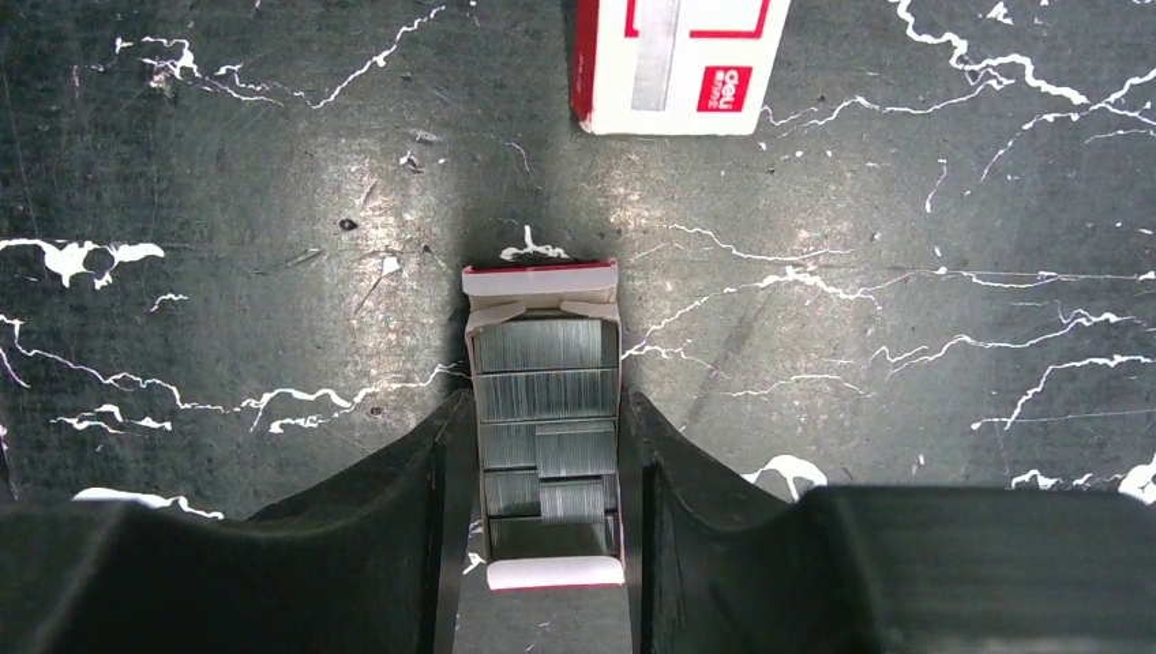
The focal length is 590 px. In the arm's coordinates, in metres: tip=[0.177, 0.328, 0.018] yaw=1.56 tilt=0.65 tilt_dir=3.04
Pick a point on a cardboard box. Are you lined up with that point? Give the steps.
Cardboard box: pixel (672, 55)
Where the gripper would land, going straight down: (547, 402)
Error right in the picture ≈ 0.026 m
Error up in the picture ≈ 0.079 m
Picture right, in the arm's axes = (cos(yaw), sin(yaw)) = (cos(1.56), sin(1.56)) = (0.011, 1.000)
Picture up, in the arm's axes = (-sin(yaw), cos(yaw)) = (-1.000, 0.011)
Move = error right × picture right + error up × picture up = 0.026 × (0.011, 1.000) + 0.079 × (-1.000, 0.011) = (-0.079, 0.027) m
Goal = tip + move = (0.177, 0.328) + (-0.079, 0.027) = (0.098, 0.355) m
Length of the move = √((-0.079)² + 0.027²) = 0.083 m
Lined up (within 0.02 m)? 0.083 ≥ 0.02, so no
